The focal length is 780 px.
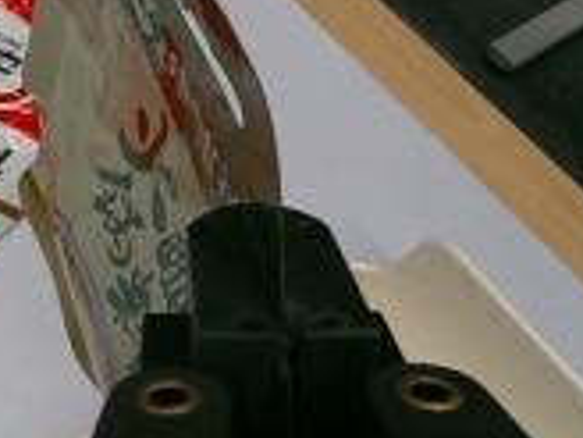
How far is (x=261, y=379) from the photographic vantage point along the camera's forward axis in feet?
0.257

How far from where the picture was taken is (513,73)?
1.577 m

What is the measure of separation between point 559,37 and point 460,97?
1.219 metres

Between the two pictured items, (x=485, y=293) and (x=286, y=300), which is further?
(x=485, y=293)

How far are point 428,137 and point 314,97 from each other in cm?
7.2

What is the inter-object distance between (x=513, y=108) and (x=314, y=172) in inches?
46.63

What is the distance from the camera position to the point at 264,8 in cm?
48.0

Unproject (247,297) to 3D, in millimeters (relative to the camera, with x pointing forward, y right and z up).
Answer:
(85, -5, -9)

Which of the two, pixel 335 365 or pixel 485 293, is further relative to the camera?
pixel 485 293

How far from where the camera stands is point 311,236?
103 mm

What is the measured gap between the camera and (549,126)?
5.057 ft

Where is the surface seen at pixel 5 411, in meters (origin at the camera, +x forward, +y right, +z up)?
(0.315, -0.121, -0.082)

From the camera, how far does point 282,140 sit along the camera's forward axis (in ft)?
1.424

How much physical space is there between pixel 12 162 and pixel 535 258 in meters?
0.288

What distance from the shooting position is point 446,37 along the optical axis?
5.153ft

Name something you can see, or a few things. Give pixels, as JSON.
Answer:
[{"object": "pouch", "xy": [129, 122]}, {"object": "tray", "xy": [517, 389]}]

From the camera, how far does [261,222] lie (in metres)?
0.097

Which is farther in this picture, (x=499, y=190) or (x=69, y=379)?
(x=499, y=190)
